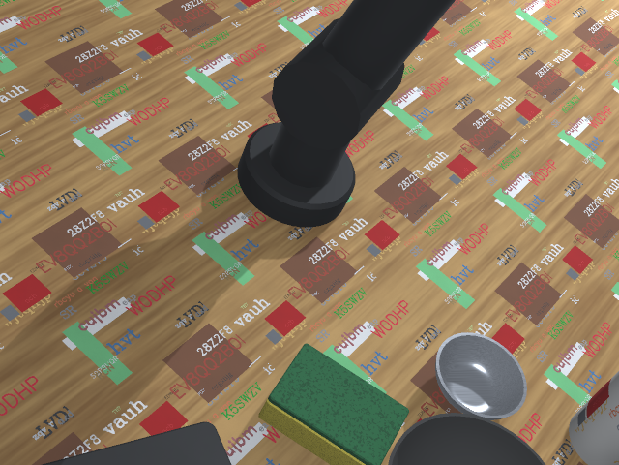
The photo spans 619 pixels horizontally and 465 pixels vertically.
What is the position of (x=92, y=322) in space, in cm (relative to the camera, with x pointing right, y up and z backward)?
(-18.3, -7.5, -87.9)

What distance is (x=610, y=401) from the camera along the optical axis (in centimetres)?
90.5

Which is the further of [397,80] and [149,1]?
[149,1]

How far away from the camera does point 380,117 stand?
1.166 m

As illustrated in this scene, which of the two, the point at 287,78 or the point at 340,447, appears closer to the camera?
the point at 340,447

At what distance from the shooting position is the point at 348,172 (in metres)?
1.042

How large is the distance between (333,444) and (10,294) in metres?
0.295

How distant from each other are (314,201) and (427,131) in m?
0.234

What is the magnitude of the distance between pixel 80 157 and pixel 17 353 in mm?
226

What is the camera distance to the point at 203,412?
0.859 meters

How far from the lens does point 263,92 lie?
1130 millimetres

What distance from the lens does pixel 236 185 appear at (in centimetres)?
103.1

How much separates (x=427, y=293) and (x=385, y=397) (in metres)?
0.168

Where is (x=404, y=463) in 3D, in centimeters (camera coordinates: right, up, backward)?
(7.9, -19.1, -86.6)

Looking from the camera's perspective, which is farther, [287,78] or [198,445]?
[287,78]

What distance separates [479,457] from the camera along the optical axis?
2.948ft

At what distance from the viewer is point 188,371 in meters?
0.879
